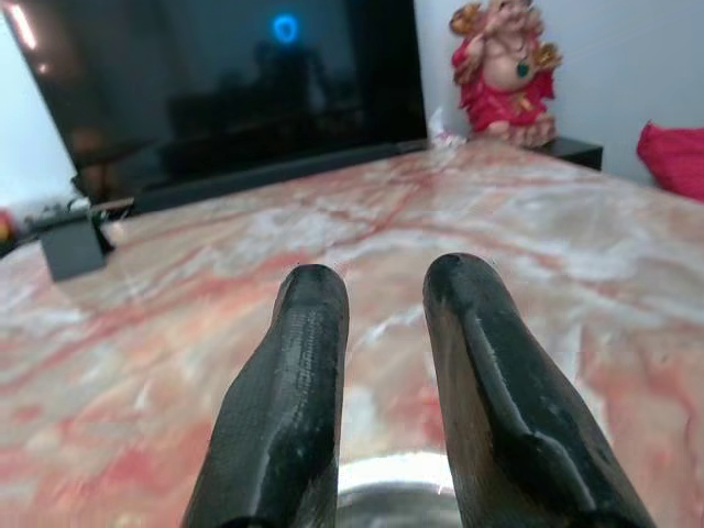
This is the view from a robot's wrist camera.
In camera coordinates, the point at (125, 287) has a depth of 0.509 m.
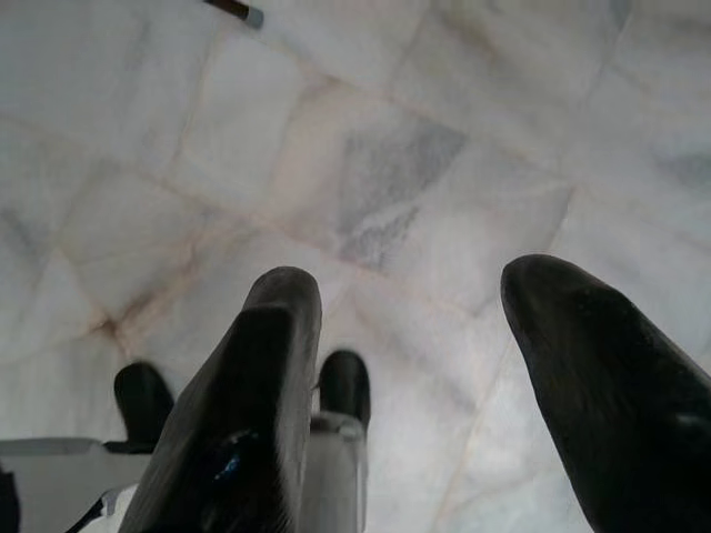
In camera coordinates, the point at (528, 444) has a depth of 0.625 m.
